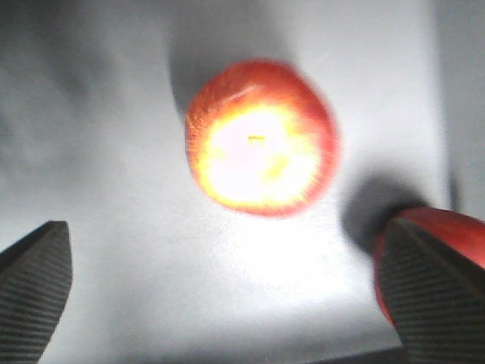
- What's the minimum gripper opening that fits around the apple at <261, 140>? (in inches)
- The true width of the apple at <261, 140> is 2.5in.
